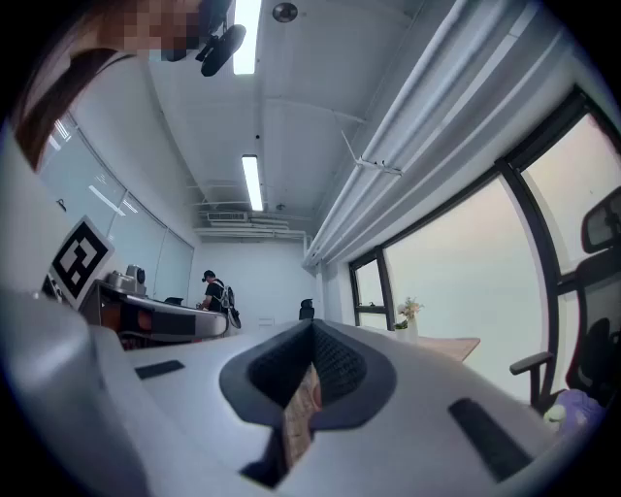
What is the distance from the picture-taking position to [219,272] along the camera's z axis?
10.596 ft

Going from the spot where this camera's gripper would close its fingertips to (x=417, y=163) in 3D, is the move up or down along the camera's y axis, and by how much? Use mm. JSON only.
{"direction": "up", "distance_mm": 732}

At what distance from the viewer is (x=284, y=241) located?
3899mm

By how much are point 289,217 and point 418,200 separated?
299.6 centimetres

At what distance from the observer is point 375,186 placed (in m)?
1.171

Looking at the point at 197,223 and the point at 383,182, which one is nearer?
the point at 383,182

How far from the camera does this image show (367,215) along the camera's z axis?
1.701 m

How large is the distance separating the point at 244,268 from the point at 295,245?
1.461 m

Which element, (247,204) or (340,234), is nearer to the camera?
(340,234)

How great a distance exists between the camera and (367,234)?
1.845 m

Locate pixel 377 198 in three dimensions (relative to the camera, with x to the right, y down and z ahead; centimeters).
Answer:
(65.5, -50.4, 137.1)

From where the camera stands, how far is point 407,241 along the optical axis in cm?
156.9

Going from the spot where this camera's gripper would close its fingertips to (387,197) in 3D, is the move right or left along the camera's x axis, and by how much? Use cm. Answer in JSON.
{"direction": "right", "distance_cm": 75.7}

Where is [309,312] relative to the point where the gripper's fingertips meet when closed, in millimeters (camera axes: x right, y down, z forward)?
(-65, 1048, 2290)

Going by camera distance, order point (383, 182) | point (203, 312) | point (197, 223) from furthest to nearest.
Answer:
point (197, 223), point (383, 182), point (203, 312)

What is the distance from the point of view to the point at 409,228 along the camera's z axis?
146.0cm

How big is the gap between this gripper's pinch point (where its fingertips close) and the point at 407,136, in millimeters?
1191

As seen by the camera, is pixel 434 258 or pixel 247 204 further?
pixel 247 204

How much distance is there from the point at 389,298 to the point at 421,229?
3.189 ft

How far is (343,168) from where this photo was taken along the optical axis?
221.8cm

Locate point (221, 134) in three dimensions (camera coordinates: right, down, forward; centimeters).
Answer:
(-141.2, -175.7, 169.8)

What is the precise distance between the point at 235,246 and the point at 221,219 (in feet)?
2.626

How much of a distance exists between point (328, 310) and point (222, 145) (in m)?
3.840

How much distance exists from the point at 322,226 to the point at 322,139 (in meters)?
1.385

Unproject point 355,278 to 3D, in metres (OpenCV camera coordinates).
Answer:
(0.828, 0.586, 2.766)

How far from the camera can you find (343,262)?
290.2cm

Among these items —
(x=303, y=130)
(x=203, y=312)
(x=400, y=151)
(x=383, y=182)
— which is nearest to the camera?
(x=203, y=312)
